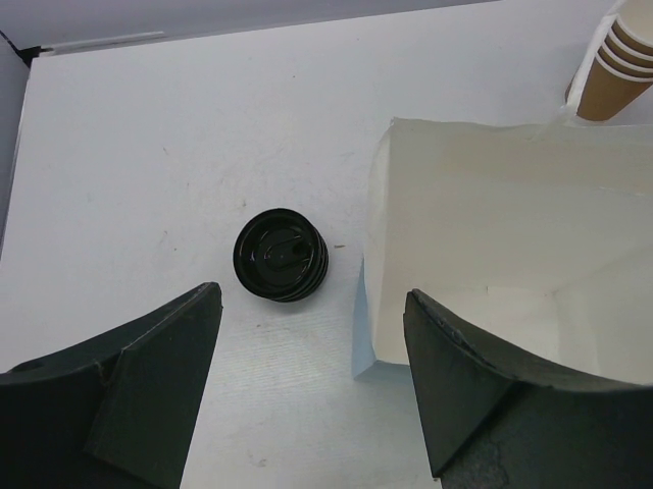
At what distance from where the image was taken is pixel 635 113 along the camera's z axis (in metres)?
0.51

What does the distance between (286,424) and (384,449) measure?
9.6 cm

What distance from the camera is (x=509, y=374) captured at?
71mm

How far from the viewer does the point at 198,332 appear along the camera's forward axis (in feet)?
0.41

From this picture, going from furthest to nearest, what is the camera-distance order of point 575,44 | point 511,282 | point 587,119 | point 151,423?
1. point 575,44
2. point 587,119
3. point 511,282
4. point 151,423

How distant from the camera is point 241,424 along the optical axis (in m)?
0.39

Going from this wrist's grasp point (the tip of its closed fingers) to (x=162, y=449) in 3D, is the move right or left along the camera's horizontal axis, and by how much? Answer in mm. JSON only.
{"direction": "left", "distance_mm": 35}

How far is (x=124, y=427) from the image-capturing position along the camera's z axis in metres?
0.08

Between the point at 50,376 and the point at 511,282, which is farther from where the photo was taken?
the point at 511,282

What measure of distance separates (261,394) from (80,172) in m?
0.36

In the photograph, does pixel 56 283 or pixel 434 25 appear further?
pixel 434 25

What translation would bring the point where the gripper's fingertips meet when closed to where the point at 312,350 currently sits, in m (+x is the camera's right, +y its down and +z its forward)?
(-0.007, 0.087, 0.262)

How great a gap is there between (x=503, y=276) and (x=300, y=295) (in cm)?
20.2

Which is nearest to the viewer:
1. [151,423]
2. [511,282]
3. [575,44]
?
[151,423]

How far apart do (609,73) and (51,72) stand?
0.71 meters

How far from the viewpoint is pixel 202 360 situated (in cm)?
13.0

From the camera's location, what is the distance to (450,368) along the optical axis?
3.71 inches

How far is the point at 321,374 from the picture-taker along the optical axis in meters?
0.40

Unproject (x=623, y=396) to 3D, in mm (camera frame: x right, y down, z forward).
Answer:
(32, 16, 42)

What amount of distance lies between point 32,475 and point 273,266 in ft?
1.12

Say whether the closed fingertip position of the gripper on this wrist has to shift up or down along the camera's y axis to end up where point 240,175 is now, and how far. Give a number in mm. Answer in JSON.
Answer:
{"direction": "up", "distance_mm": 107}

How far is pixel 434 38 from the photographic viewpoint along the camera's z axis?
564mm

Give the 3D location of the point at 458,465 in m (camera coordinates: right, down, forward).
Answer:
(0.030, 0.048, 0.088)

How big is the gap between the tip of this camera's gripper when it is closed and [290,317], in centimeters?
28.3

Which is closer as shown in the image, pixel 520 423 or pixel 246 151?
pixel 520 423

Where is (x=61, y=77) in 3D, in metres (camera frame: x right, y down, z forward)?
(-0.372, -0.243, 0.561)

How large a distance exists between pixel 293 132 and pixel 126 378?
0.47m
